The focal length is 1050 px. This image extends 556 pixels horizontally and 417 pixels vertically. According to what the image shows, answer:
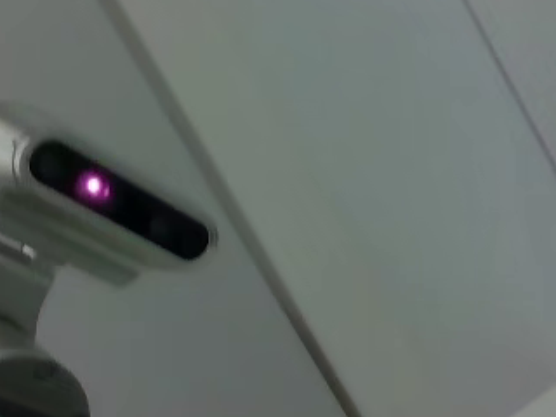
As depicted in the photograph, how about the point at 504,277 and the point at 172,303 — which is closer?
the point at 504,277

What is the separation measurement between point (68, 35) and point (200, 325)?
39.1 centimetres

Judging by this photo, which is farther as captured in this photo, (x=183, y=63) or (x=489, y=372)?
(x=183, y=63)

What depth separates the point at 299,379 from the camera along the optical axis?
1.342 meters

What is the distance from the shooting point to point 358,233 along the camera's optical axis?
89.0cm

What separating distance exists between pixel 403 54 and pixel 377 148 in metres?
0.120

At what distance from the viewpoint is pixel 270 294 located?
4.358ft

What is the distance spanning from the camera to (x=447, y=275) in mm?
786

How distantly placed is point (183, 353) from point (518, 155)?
79.3 cm

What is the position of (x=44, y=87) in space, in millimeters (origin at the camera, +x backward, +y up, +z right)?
(-1292, 146, -284)

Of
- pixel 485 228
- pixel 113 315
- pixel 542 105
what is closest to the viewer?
pixel 542 105

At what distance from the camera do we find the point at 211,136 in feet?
3.694

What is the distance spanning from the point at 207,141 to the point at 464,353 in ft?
1.379

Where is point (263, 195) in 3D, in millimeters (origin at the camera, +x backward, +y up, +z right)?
(-1068, 13, -15)

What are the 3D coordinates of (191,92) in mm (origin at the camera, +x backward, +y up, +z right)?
(-1093, 119, -89)

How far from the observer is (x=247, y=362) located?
1333 millimetres

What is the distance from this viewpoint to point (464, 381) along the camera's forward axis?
0.886 metres

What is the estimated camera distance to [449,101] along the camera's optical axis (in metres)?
0.635

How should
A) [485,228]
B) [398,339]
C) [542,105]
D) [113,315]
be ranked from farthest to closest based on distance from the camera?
[113,315] → [398,339] → [485,228] → [542,105]

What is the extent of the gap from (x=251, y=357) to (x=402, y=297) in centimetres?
47.6

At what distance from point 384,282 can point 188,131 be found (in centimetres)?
39.2

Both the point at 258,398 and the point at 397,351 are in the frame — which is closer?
the point at 397,351

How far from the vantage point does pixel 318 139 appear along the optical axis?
844 mm
